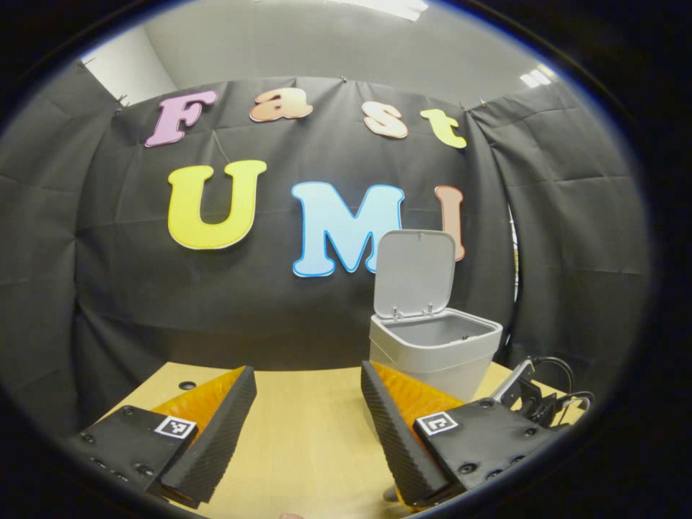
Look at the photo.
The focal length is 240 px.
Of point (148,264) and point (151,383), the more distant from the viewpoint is point (148,264).
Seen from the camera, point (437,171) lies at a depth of 912 mm.
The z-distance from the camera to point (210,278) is 637 mm.
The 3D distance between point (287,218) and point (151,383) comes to 782 mm.
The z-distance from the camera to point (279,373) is 686 mm.
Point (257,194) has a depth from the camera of 693 mm.
